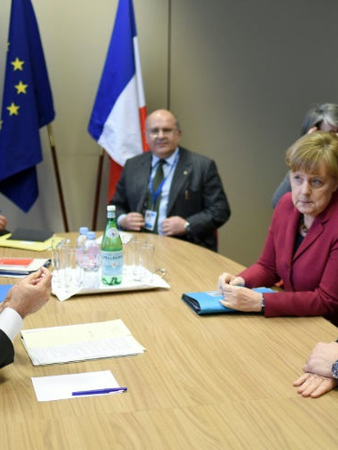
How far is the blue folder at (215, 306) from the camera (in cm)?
256.4
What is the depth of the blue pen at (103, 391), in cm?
185.0
